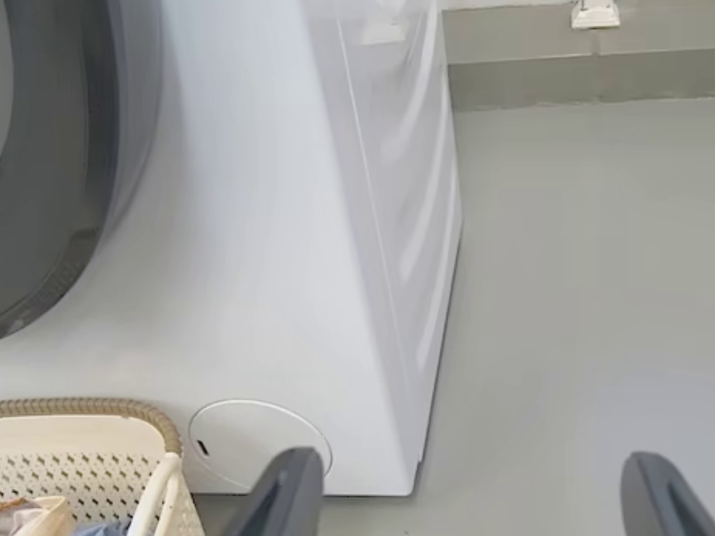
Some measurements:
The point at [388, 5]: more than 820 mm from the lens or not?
no
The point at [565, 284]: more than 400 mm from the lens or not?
yes
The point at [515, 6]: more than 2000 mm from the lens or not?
no
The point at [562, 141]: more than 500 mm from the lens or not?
yes
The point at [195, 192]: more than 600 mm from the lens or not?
no
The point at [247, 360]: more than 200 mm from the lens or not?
yes
